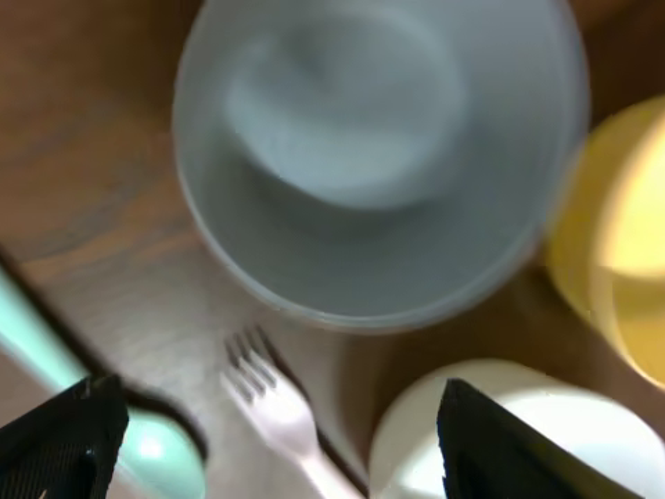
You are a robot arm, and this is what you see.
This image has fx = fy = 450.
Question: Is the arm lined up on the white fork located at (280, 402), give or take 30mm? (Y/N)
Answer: N.

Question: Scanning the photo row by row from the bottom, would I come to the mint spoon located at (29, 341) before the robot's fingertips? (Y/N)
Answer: N.

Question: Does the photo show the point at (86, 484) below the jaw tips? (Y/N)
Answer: Y.

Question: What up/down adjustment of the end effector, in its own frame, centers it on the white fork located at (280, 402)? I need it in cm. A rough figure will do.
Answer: Down by 7cm.

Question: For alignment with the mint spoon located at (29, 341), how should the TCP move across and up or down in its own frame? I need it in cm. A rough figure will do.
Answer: Left by 10cm, down by 4cm.

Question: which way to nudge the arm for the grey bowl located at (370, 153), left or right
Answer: Right.

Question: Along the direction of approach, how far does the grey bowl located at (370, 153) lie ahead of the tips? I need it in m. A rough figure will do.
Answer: 0.10m.

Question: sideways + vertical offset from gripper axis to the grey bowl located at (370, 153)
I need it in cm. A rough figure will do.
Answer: Right by 4cm, up by 3cm.

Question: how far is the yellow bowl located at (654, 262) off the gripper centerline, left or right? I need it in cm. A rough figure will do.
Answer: Right by 17cm.

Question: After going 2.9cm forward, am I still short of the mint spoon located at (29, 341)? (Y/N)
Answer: Y.

